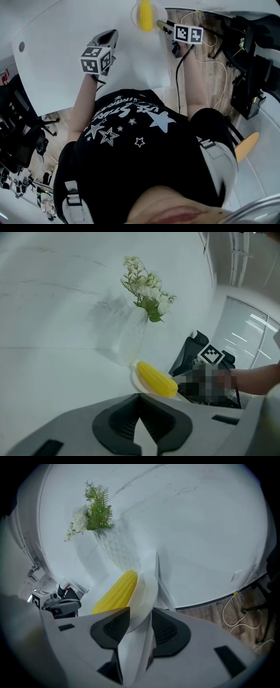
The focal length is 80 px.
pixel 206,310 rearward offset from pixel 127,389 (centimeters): 110.7
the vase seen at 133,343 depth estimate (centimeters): 26.5
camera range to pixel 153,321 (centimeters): 26.7
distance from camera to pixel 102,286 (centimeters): 25.0
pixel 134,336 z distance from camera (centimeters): 25.9
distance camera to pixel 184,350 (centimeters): 117.6
